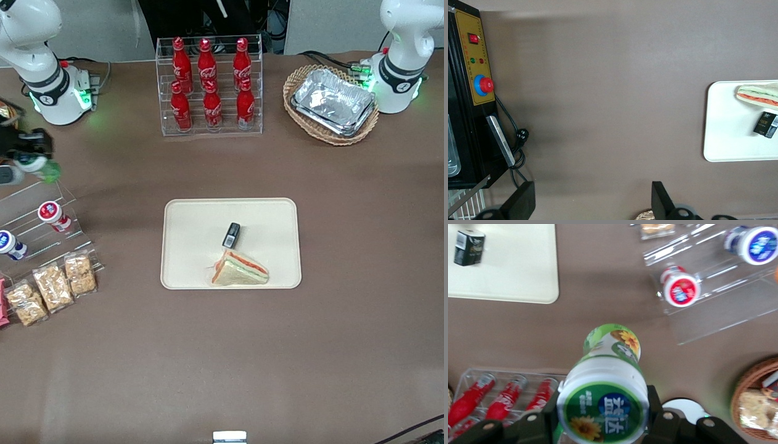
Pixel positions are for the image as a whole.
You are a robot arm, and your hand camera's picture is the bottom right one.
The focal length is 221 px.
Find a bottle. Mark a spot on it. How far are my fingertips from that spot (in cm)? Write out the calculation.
Where the fingertips would meet: at (608, 393), depth ≈ 15.5 cm
Bottle: at (605, 400), depth ≈ 12.1 cm
Ahead = object depth − fingertip depth = 12.1 − 15.5 = -3.4 cm
Right of the fingertips ≈ 0.1 cm
Down from the fingertips ≈ -0.8 cm
Distance = √(ahead² + right² + down²) = √((-3.4)² + 0.1² + (-0.8)²) = 3.5 cm
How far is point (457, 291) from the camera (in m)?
0.566
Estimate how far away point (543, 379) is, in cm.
65.3
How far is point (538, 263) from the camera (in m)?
0.523
